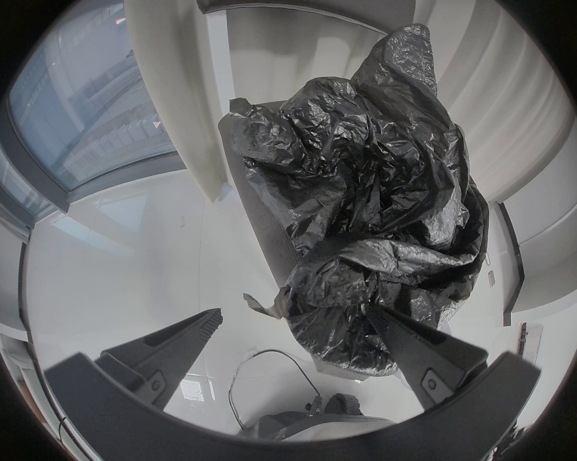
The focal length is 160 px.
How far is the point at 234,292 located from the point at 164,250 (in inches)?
13.91

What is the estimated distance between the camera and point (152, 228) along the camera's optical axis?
0.565 m

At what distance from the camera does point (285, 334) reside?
471mm

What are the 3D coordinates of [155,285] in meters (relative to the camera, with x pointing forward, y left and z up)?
(0.481, 0.528, -0.216)

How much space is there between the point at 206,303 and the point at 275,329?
0.261 m

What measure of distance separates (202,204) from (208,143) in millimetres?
291

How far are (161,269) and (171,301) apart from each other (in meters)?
0.137

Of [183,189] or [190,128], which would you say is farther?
[183,189]

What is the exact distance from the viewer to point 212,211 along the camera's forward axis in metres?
0.623

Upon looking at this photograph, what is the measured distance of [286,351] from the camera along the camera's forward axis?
1.467 ft

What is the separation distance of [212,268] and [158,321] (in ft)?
1.045

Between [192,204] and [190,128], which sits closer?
[190,128]

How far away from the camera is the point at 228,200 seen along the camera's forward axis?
64.8 centimetres

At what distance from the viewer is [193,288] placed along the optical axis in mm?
499

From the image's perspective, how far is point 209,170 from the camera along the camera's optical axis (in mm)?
501

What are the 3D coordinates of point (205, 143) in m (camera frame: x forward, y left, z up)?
(0.415, 0.261, 0.278)

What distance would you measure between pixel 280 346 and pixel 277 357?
0.042 meters

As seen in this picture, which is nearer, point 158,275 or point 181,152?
point 181,152

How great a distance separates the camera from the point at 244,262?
0.556 metres

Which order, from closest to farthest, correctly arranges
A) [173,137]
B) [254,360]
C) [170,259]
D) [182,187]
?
[173,137] < [254,360] < [170,259] < [182,187]

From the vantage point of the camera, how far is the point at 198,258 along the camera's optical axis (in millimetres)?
544

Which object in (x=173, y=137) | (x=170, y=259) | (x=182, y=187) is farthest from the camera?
(x=182, y=187)

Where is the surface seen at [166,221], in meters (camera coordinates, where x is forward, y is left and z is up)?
(0.586, 0.550, 0.046)
